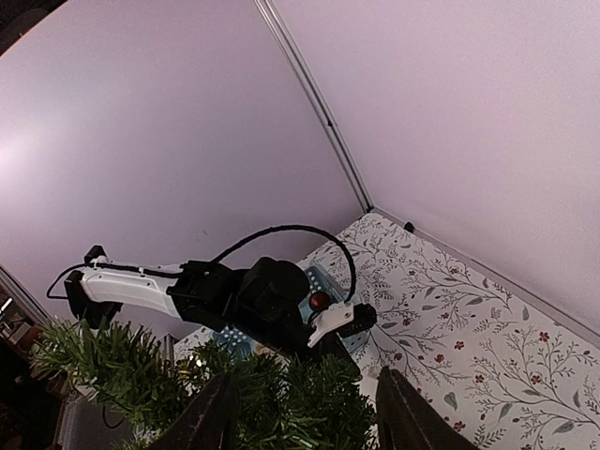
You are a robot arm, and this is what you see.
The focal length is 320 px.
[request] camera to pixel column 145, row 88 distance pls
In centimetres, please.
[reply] Roughly 66cm.
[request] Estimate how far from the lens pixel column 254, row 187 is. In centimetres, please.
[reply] Maybe 84cm.
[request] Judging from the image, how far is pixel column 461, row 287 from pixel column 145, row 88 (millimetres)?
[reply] Roughly 821mm in a straight line.
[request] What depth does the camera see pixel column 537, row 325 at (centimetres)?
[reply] Depth: 40cm.
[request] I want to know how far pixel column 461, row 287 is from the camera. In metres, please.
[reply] 0.55m, roughly.
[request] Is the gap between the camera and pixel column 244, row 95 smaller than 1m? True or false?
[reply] true
